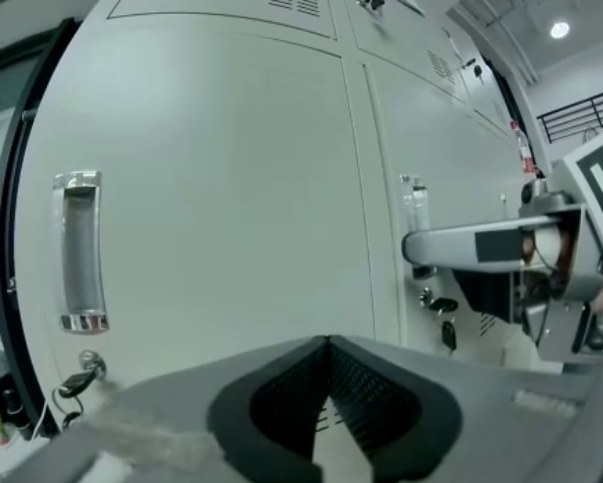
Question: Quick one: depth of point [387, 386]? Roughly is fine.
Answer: Roughly 6 cm

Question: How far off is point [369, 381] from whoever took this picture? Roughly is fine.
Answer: Roughly 7 cm

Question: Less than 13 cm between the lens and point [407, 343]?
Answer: No

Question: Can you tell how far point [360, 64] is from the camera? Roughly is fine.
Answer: Roughly 19 cm

